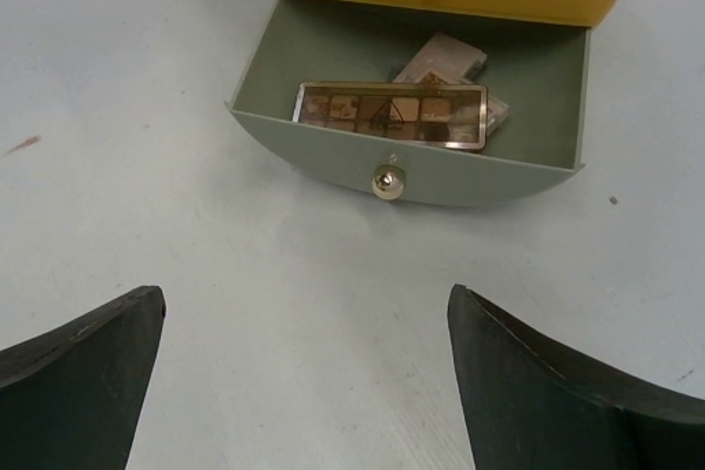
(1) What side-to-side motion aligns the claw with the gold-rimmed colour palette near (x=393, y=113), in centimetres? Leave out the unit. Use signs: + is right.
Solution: 5.0
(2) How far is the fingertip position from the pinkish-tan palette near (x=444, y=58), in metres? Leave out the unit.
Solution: 0.306
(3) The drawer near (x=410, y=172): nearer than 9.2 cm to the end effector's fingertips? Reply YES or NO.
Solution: NO
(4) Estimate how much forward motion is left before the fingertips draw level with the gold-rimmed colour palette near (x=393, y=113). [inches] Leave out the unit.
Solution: 8.5
